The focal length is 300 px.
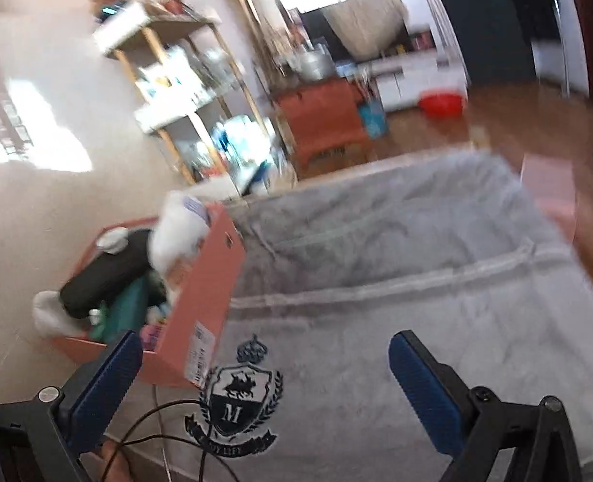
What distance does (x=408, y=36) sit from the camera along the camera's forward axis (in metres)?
2.143

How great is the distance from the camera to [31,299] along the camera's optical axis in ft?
1.410

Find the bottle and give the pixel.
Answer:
(107, 274)

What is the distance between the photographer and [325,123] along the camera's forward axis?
179.5 cm

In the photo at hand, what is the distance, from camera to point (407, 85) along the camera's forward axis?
225.7 centimetres

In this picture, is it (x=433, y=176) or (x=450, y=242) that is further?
(x=433, y=176)

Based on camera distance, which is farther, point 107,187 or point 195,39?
point 195,39

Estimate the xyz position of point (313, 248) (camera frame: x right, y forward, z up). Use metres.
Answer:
(0.031, 0.526, -0.013)

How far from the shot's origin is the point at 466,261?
1.232 feet

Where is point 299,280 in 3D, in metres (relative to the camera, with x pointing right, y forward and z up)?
(0.005, 0.477, -0.062)

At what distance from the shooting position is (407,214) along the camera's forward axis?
50.3cm

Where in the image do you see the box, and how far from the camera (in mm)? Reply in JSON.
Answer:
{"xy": [214, 280], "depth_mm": 454}

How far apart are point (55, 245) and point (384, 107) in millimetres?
2570

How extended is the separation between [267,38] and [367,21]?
102.4cm

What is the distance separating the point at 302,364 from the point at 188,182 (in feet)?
2.869

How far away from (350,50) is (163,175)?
87.37 inches

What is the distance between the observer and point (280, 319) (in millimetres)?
425

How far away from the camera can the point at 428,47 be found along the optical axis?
2189mm

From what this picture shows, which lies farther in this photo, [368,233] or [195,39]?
[195,39]
